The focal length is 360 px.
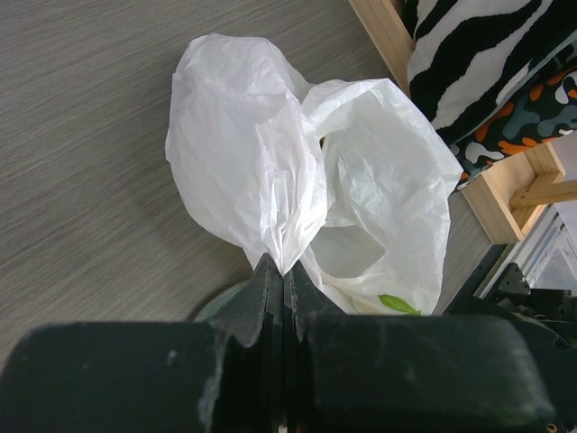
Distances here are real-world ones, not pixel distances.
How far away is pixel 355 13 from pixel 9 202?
21.71 inches

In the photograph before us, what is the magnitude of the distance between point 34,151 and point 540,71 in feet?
1.789

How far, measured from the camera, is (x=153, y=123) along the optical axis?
1.340ft

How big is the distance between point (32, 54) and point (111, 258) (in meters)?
0.225

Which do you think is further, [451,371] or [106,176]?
[106,176]

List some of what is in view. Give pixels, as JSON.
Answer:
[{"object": "bag", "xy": [261, 152]}]

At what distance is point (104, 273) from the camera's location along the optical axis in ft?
1.201

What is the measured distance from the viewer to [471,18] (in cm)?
44.4

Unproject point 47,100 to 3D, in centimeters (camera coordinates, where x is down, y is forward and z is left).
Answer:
(-12.2, 36.3, 25.1)

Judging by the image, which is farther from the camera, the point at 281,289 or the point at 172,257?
the point at 172,257

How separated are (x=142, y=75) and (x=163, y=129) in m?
0.067

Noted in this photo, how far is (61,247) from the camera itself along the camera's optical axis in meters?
0.352

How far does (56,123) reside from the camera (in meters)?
0.364

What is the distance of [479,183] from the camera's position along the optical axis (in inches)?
23.78

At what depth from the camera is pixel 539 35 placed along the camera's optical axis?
36.4cm

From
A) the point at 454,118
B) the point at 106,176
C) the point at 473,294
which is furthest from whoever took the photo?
the point at 473,294

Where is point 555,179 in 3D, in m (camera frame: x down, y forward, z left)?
(-0.079, 0.698, -0.532)

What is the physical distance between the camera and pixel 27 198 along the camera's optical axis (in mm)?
344
